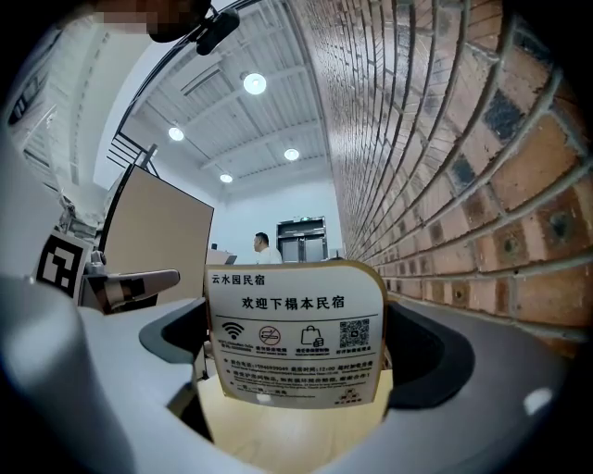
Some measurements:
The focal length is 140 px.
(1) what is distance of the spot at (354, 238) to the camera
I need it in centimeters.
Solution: About 149.4 cm from the camera.
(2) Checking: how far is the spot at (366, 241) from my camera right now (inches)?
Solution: Roughly 35.4 in.
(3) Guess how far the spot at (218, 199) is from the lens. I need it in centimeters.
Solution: Approximately 587.4 cm.
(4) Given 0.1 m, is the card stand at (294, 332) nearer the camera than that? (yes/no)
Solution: Yes.
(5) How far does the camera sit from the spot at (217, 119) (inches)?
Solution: 133.0 in.
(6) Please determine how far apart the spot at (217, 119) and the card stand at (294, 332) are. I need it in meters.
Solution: Close to 5.582 m.
